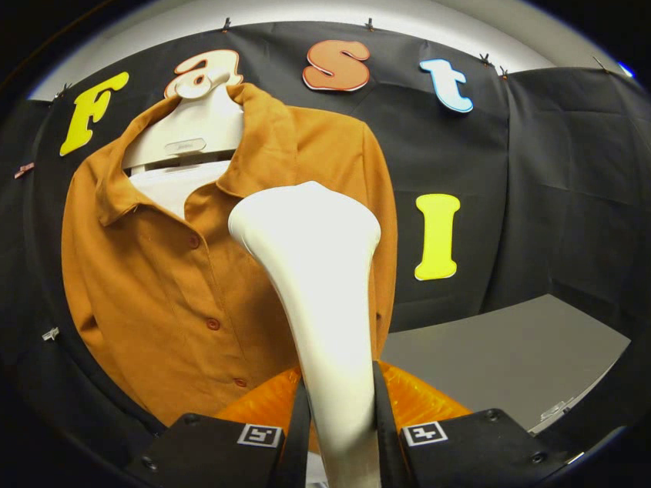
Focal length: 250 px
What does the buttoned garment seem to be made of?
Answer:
Woven fabric
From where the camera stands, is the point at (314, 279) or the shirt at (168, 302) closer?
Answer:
The point at (314, 279).
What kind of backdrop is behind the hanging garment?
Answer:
It is a black, cloth-like sheet clipped up along its top edge in front of a pale wall.
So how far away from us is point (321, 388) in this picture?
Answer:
That's 98 millimetres.
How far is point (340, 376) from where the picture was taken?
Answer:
Looks like 98 millimetres.
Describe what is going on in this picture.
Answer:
A gripper holds a smooth white object with a wide, rounded head in front of a long-sleeved, brownish-orange garment that hangs on a white support. Behind it is a black backdrop with colorful cut-out letters attached, and a flat grey panel is visible at the lower right.
